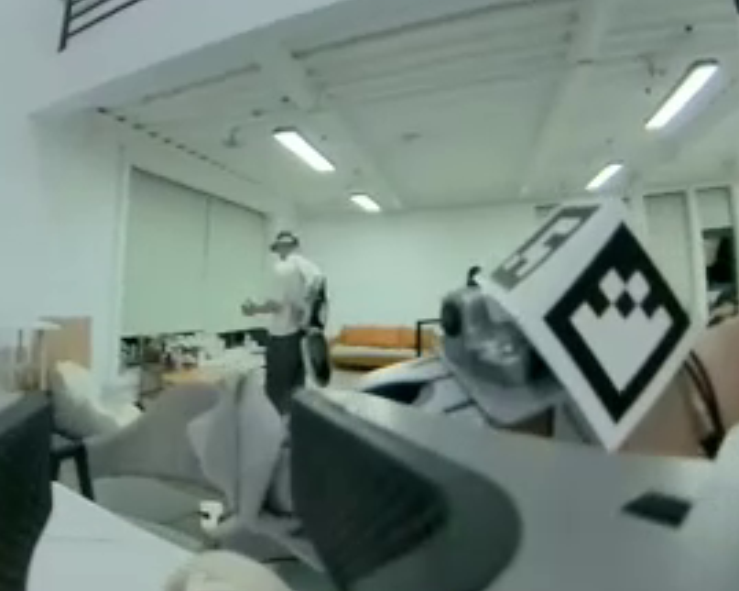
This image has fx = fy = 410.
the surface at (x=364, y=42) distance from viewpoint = 2.42 m
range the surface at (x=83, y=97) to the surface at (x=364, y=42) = 1.98 m
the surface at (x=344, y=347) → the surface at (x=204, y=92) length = 4.59 m
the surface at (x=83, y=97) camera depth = 2.12 m
